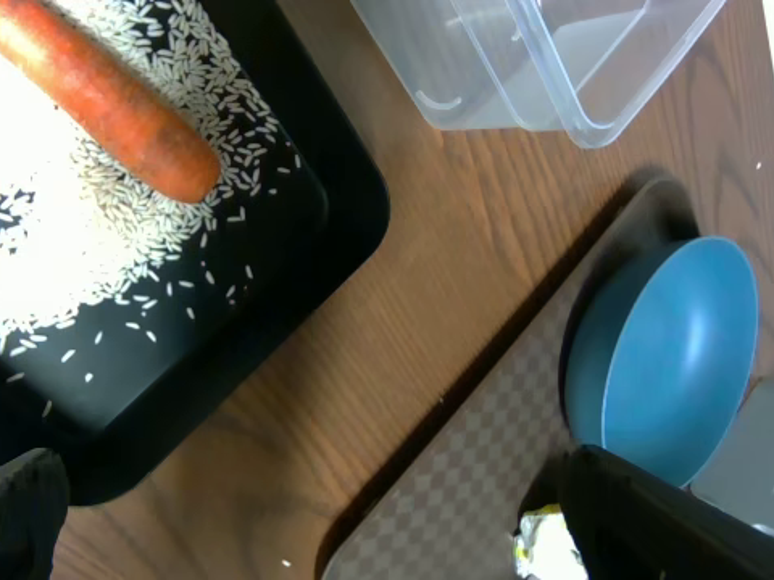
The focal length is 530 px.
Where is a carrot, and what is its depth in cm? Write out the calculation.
Position in the image: (70, 65)
Edges: (64, 108), (111, 55)
Span in pixels = √((111 - 64)² + (108 - 55)²) = 71 px
True span ≈ 2.6 cm
Depth = focal length · true span / span in pixels = 530 · 2.6 / 71 = 19.4 cm
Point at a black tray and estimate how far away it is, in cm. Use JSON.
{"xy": [120, 421], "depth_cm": 23.3}
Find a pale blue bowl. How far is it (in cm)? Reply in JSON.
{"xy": [663, 343], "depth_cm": 43.1}
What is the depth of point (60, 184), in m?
0.20
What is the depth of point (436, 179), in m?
0.30
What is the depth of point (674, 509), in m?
0.07
